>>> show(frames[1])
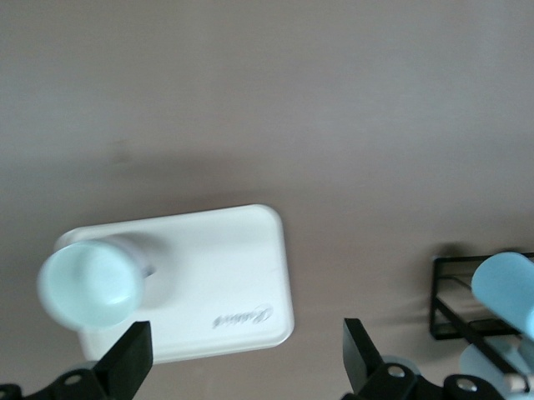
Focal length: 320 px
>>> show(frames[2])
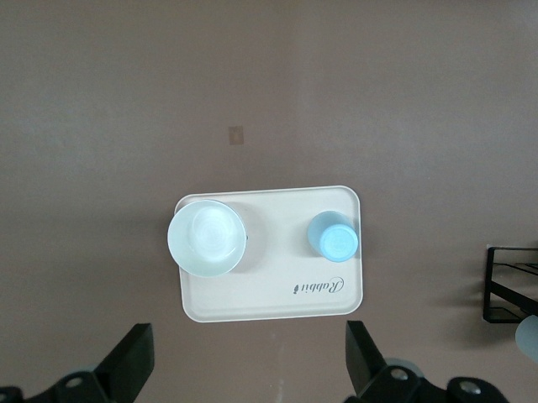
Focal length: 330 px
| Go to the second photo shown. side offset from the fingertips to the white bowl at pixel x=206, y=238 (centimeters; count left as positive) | 9.7 |
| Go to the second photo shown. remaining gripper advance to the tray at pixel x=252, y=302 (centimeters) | 38.3 |
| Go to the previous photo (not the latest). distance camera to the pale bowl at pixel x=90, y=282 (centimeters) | 44.3 |
